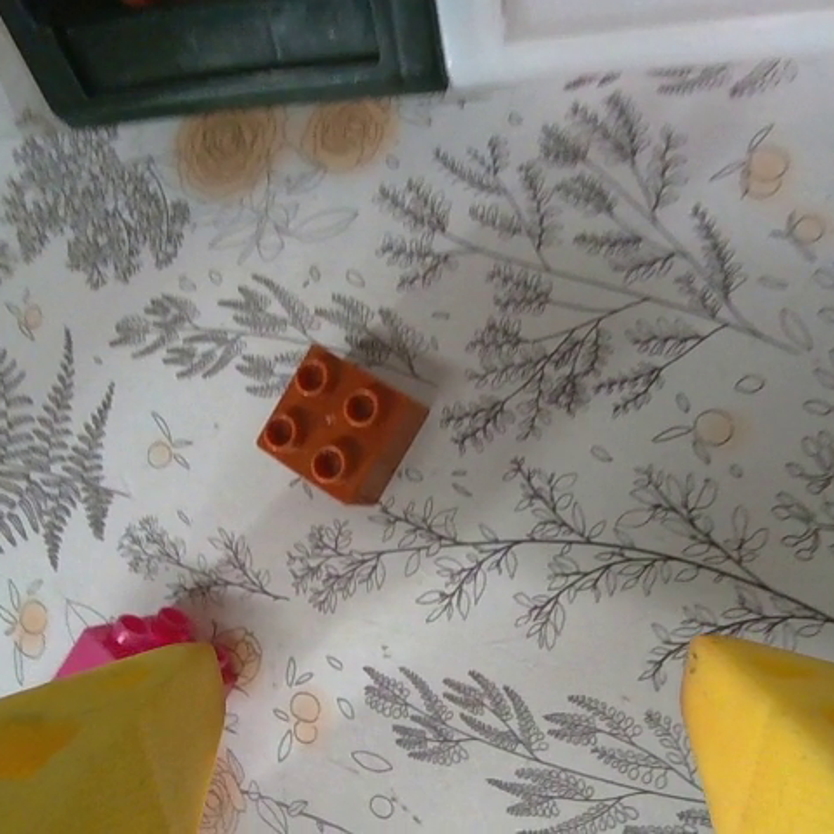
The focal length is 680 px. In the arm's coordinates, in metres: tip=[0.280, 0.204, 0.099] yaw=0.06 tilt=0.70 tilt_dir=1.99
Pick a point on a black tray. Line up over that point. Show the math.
Black tray: at (110, 61)
Where the gripper would land: (544, 620)
Offset right in the picture ≈ -0.104 m
Offset up in the picture ≈ 0.151 m
Picture right, in the arm's axes = (cos(yaw), sin(yaw)) = (cos(0.06), sin(0.06)) = (0.998, 0.060)
Picture up, in the arm's axes = (-sin(yaw), cos(yaw)) = (-0.060, 0.998)
Move = offset right · picture right + offset up · picture up = -0.104 · (0.998, 0.060) + 0.151 · (-0.060, 0.998) = (-0.113, 0.144) m
Target = tip + move = (0.280, 0.204) + (-0.113, 0.144) = (0.167, 0.348) m
Distance to move = √((-0.113)² + 0.144²) = 0.183 m
Lined up before moving (within 0.02 m)? 0.183 ≥ 0.02, so no
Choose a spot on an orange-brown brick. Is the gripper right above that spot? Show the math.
Orange-brown brick: at (341, 426)
Where the gripper would land: (544, 620)
Offset right in the picture ≈ -0.046 m
Offset up in the picture ≈ 0.049 m
Picture right, in the arm's axes = (cos(yaw), sin(yaw)) = (cos(0.06), sin(0.06)) = (0.998, 0.060)
Picture up, in the arm's axes = (-sin(yaw), cos(yaw)) = (-0.060, 0.998)
Move = offset right · picture right + offset up · picture up = -0.046 · (0.998, 0.060) + 0.049 · (-0.060, 0.998) = (-0.049, 0.046) m
Target = tip + move = (0.280, 0.204) + (-0.049, 0.046) = (0.231, 0.250) m
Distance to move = √((-0.049)² + 0.046²) = 0.067 m
Lined up (within 0.02 m)? 0.067 ≥ 0.02, so no
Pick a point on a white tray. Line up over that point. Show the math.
White tray: at (499, 42)
Where the gripper would land: (544, 620)
Offset right in the picture ≈ 0.003 m
Offset up in the picture ≈ 0.133 m
Picture right, in the arm's axes = (cos(yaw), sin(yaw)) = (cos(0.06), sin(0.06)) = (0.998, 0.060)
Picture up, in the arm's axes = (-sin(yaw), cos(yaw)) = (-0.060, 0.998)
Move = offset right · picture right + offset up · picture up = 0.003 · (0.998, 0.060) + 0.133 · (-0.060, 0.998) = (-0.005, 0.133) m
Target = tip + move = (0.280, 0.204) + (-0.005, 0.133) = (0.275, 0.337) m
Distance to move = √((-0.005)² + 0.133²) = 0.133 m
Lined up before moving (within 0.02 m)? 0.133 ≥ 0.02, so no
